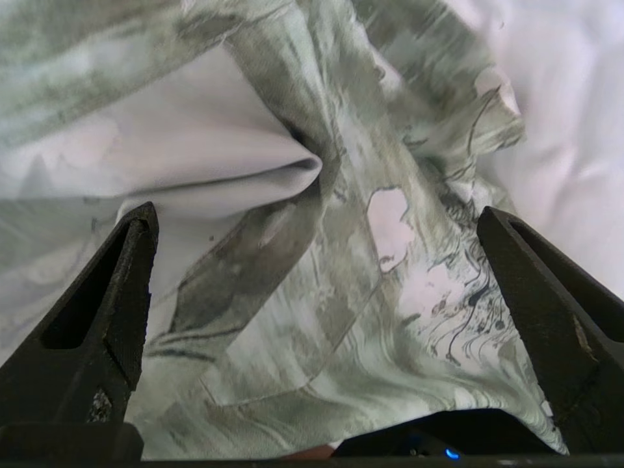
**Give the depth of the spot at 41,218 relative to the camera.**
14.1 centimeters

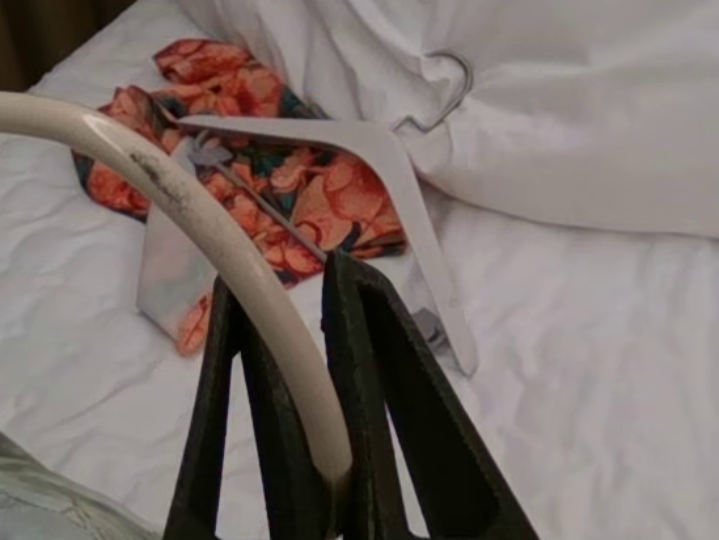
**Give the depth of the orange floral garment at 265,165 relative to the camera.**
87.4 centimeters

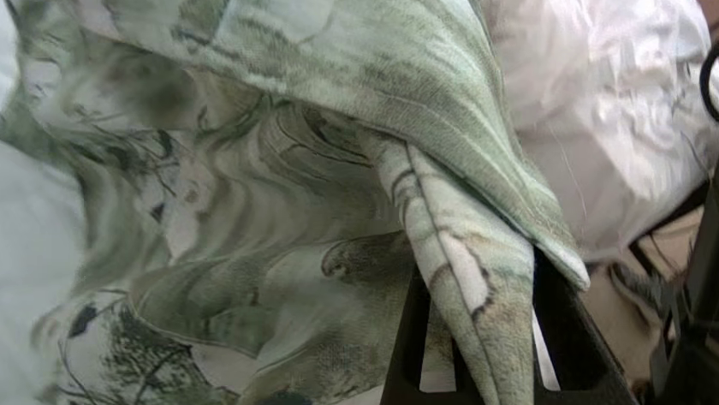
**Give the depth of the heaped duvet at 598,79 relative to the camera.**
109.5 centimeters

